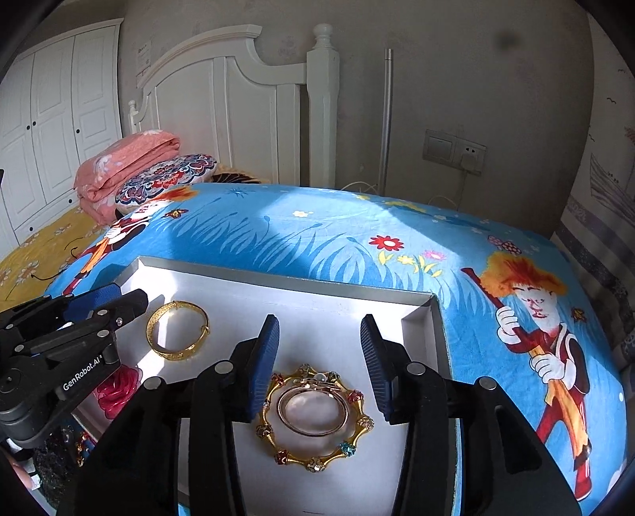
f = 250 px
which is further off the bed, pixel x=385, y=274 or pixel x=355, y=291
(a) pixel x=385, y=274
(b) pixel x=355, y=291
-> (b)
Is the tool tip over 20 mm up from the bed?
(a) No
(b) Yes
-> (b)
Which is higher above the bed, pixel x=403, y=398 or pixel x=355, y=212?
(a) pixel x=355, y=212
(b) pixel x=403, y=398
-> (b)
